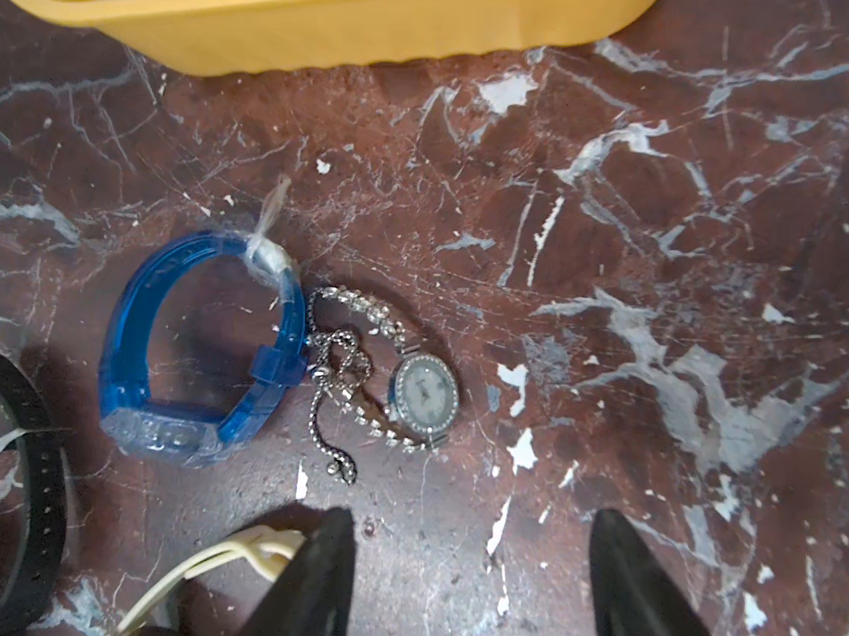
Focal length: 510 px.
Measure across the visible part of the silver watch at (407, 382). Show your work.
Actual span ~ 5.4 cm
Endpoints: (315, 385), (458, 381)
Span in the image = sqrt((458 - 315)**2 + (385 - 381)**2) = 143 px
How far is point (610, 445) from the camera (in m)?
0.172
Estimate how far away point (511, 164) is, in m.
0.192
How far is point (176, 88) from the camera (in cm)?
22.2
